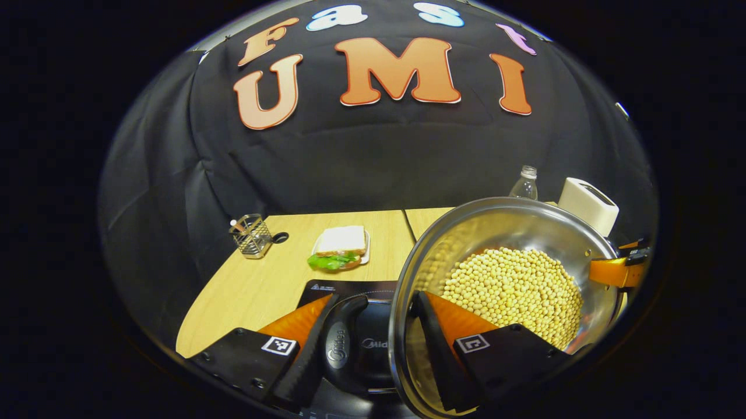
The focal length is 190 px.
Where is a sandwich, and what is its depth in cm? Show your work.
Pixel: (340, 249)
Edge pixels: (314, 251), (366, 245)
Span in pixels = √((366 - 314)² + (251 - 245)²) = 52 px
Physical span ≈ 11.4 cm
Distance = focal length · physical span / span in pixels = 190 · 11.4 / 52 = 41.7 cm
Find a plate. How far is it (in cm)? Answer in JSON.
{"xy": [366, 255], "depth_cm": 40.2}
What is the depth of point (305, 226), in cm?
55.9
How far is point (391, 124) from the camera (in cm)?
48.9
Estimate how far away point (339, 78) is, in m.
0.40
